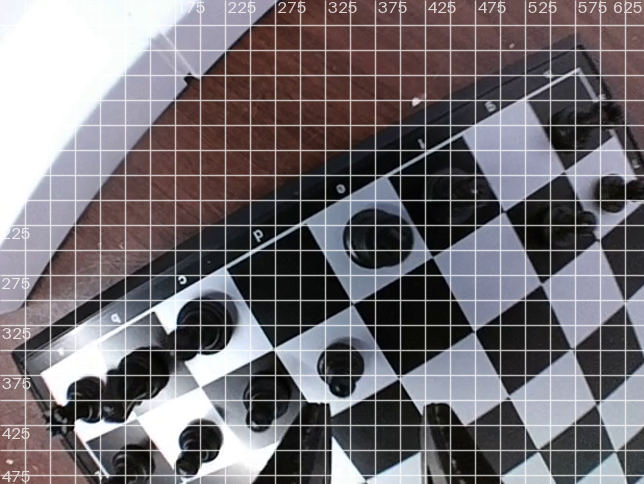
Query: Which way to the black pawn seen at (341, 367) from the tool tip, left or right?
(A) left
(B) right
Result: (A) left
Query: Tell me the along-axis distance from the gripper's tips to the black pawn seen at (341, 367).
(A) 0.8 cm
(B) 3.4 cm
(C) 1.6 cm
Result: (B) 3.4 cm
